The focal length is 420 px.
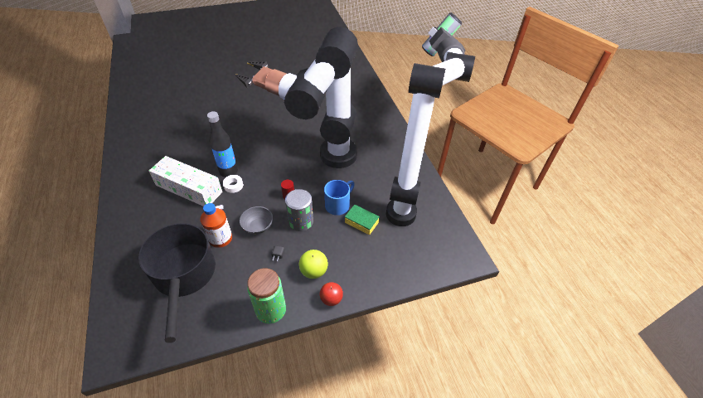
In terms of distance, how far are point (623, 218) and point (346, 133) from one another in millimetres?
1716

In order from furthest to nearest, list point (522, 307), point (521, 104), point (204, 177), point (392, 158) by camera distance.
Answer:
point (521, 104) > point (522, 307) > point (392, 158) > point (204, 177)

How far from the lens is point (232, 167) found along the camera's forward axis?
1.342 metres

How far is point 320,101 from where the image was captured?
3.738 feet

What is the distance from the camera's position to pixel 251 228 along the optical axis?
4.026 ft

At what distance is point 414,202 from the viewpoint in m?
1.167

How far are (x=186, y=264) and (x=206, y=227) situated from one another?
125mm

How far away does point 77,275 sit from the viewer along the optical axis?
188.9 cm

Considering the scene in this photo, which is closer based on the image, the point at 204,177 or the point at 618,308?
the point at 204,177

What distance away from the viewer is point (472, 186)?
2.304 metres

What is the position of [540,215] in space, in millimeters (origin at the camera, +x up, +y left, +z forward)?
(-89, -982, 2178)

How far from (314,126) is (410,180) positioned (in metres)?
0.543

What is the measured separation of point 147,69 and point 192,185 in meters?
0.809

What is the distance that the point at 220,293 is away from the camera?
109.5 cm

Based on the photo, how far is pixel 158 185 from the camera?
1.321m

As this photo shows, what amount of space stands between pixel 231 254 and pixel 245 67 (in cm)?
94.3

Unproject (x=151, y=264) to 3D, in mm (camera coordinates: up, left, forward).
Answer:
(-174, 534, 1116)

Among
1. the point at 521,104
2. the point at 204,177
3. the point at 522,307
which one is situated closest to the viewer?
the point at 204,177

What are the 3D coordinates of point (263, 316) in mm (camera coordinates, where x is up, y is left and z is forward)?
(-283, 213, 1008)

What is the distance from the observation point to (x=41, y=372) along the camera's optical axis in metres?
1.614

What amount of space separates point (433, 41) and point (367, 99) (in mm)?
445

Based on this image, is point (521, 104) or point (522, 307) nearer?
point (522, 307)
